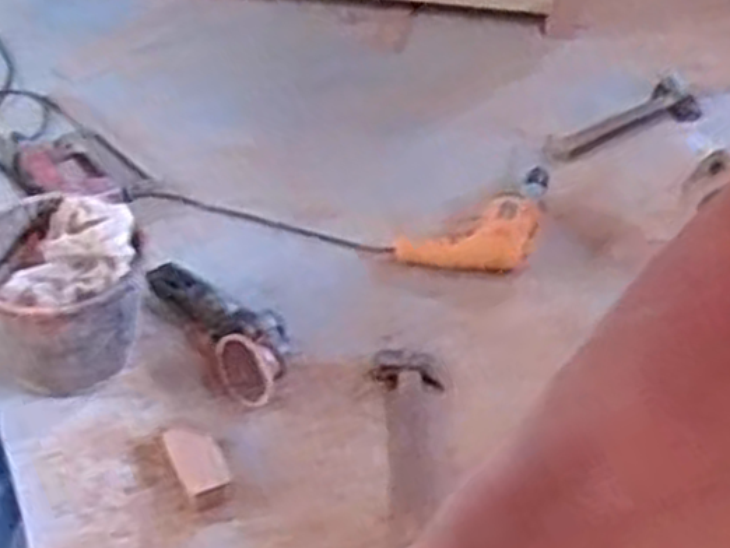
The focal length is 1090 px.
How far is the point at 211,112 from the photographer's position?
5.861 ft

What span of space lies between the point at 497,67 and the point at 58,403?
3.671 feet

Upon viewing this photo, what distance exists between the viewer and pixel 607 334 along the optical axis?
0.345 m

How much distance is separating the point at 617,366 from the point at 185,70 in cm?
160.8

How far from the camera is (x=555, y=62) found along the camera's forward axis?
2113 mm

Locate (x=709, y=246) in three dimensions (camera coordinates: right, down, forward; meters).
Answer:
(0.106, -0.008, 0.339)

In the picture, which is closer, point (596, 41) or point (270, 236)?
point (270, 236)

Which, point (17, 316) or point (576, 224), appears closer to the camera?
point (17, 316)

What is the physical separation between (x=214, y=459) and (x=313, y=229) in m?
0.490

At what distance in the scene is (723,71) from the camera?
2.197 metres

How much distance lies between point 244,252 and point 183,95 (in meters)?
0.357

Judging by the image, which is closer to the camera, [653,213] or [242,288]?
[242,288]

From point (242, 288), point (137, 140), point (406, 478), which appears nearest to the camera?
point (406, 478)

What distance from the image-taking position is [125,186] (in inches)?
64.43

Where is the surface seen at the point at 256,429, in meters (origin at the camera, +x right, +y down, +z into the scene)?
(-0.134, 0.193, 1.347)

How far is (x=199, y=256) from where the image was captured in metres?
1.564

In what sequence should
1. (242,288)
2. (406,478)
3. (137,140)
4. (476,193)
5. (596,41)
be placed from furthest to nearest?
(596,41)
(476,193)
(137,140)
(242,288)
(406,478)

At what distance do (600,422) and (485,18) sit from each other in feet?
6.314

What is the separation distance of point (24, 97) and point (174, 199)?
1.109ft

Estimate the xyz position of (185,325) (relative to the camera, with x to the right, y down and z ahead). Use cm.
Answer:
(-24.0, 6.8, 144.6)

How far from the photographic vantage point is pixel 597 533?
307 millimetres

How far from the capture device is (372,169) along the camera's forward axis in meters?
1.840

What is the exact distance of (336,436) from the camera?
1.359 meters
